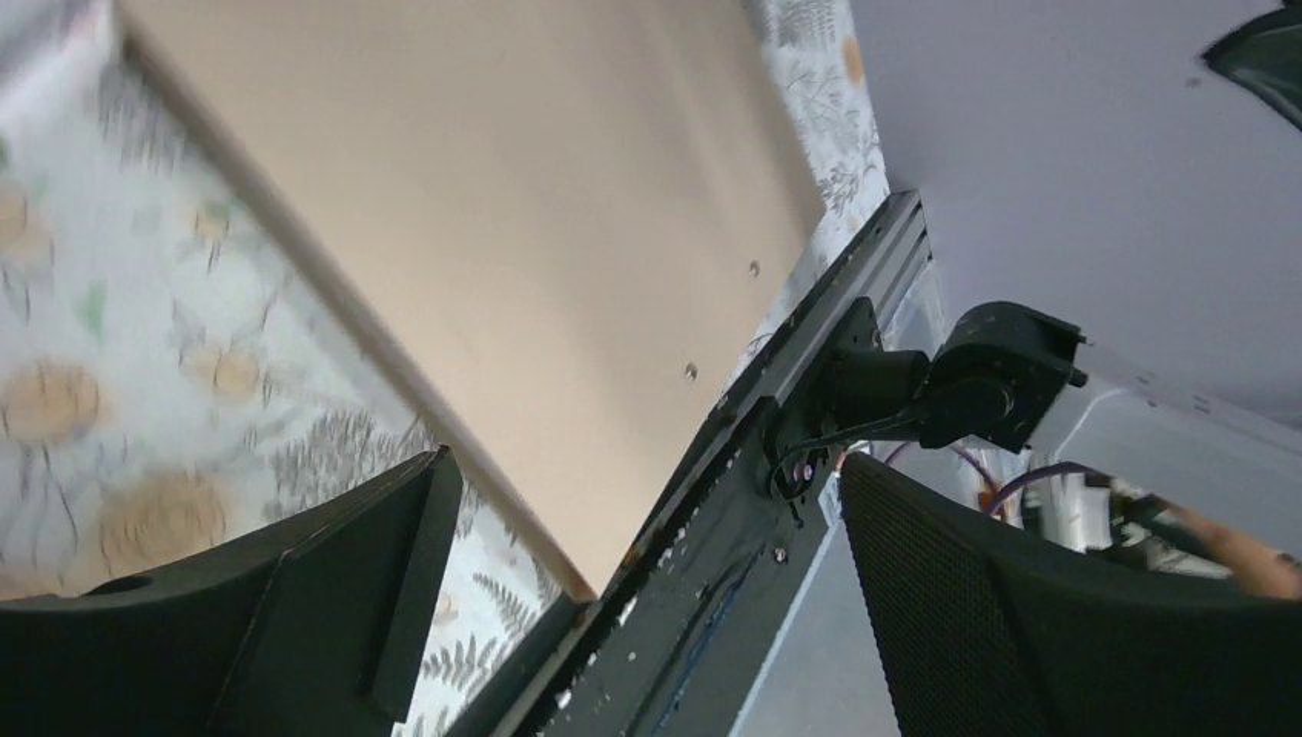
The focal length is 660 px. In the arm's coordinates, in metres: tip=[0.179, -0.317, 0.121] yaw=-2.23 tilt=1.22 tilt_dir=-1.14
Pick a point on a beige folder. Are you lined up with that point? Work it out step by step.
Beige folder: at (518, 168)
Going straight down, the gripper lands at: (386, 454)
Gap right in the picture ≈ 0.038 m
Gap up in the picture ≈ 0.106 m
Picture right, in the arm's axes = (cos(yaw), sin(yaw)) = (cos(-2.23), sin(-2.23)) = (-0.612, -0.790)
Picture up, in the arm's axes = (-sin(yaw), cos(yaw)) = (0.790, -0.612)
Move = gap right · picture right + gap up · picture up = 0.038 · (-0.612, -0.790) + 0.106 · (0.790, -0.612) = (0.060, -0.095) m
New position = tip + move = (0.179, -0.317) + (0.060, -0.095) = (0.239, -0.412) m
Length of the move = √(0.060² + (-0.095)²) = 0.112 m
Lined up (within 0.02 m)? 0.112 ≥ 0.02, so no
